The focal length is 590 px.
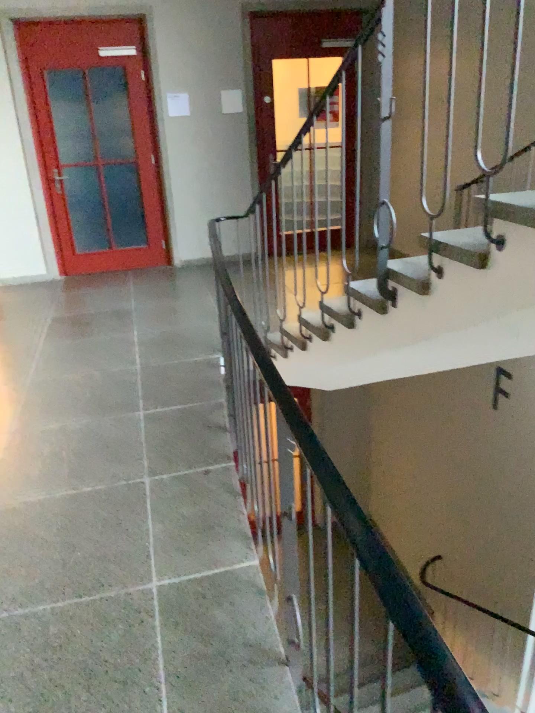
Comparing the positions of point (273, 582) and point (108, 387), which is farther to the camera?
point (108, 387)

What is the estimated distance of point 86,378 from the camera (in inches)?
151

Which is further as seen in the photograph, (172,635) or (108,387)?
(108,387)

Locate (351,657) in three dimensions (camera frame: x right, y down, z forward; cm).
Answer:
(20, 71, 136)

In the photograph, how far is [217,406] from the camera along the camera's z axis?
11.2 ft

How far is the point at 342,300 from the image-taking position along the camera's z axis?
2848 millimetres

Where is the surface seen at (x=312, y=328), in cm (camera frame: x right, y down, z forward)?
(25, -11, 327)

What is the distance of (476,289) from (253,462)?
993 mm

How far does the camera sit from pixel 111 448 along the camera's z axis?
3012 mm

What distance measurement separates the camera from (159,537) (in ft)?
7.70

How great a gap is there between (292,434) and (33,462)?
1945 mm

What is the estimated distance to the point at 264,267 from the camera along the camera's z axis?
12.0ft

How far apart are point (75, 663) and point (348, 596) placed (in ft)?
3.40

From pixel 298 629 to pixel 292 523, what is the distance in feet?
1.08

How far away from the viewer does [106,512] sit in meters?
2.51

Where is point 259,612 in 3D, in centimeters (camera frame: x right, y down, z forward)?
(-2, 88, 197)

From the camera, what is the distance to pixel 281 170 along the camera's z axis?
313 centimetres

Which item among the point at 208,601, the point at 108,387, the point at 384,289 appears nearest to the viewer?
the point at 208,601

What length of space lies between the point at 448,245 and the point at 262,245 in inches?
69.6

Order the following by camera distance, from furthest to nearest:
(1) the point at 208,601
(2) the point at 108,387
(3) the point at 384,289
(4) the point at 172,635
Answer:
1. (2) the point at 108,387
2. (3) the point at 384,289
3. (1) the point at 208,601
4. (4) the point at 172,635

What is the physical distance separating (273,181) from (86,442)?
171 centimetres

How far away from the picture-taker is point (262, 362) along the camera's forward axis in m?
2.05
